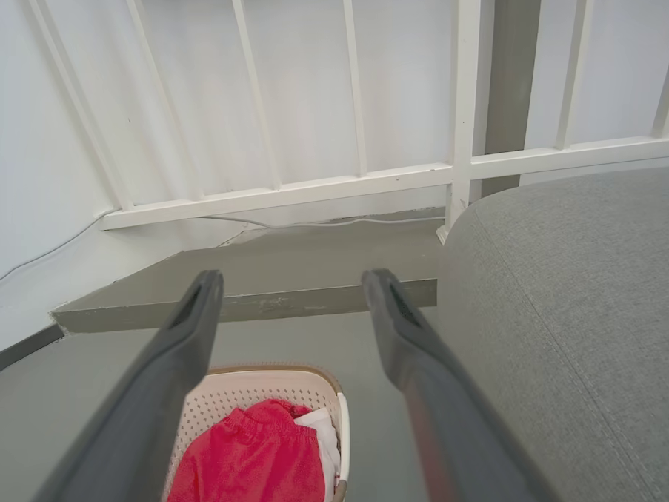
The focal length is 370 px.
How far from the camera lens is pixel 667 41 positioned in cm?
77.3

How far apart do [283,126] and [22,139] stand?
24.24 inches

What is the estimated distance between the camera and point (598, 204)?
40.8 cm

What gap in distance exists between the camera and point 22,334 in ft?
2.589

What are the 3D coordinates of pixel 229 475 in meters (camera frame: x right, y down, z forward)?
(-0.137, 0.297, 0.460)

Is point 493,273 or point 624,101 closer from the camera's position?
point 493,273

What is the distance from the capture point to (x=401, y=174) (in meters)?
0.798

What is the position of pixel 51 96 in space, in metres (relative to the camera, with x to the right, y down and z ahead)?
(-0.609, -0.337, 0.697)

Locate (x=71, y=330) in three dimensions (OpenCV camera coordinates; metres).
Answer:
(-0.680, 0.208, 0.852)

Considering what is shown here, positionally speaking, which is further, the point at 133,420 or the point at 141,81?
the point at 141,81

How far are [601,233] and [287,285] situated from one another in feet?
1.886

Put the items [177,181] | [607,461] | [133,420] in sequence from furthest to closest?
[177,181]
[607,461]
[133,420]

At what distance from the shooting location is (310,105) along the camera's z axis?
955mm

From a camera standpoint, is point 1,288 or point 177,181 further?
point 177,181

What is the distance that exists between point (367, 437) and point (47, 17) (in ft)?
3.182

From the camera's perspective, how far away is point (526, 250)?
39.0cm

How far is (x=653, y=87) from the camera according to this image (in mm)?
819

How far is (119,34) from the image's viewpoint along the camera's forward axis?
2.459ft

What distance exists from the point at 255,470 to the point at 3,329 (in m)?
0.760

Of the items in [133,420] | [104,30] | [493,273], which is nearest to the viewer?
[133,420]

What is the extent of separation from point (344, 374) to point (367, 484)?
0.633 feet

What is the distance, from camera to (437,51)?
89.9 cm

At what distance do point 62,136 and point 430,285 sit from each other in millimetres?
872
